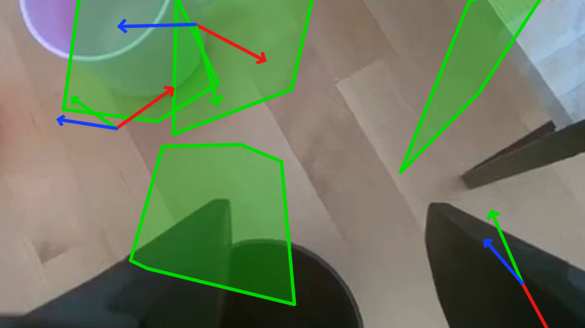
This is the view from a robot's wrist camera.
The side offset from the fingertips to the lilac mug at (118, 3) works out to 12.6 centimetres left.
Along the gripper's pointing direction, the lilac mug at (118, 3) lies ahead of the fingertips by 24.5 centimetres.
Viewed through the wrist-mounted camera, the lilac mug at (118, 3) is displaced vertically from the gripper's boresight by 4.2 centimetres up.
